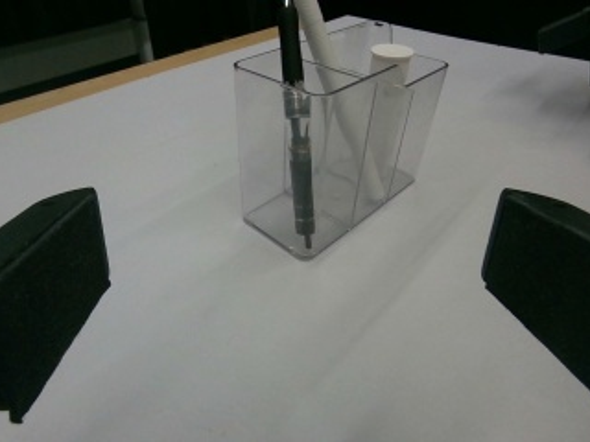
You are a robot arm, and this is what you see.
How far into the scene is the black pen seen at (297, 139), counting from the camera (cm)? 19.2cm.
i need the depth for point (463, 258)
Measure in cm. 24.4cm.
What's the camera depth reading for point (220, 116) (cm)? 38.3cm.
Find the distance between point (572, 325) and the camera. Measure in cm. 7.4cm.
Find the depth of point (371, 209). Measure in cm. 26.8cm.
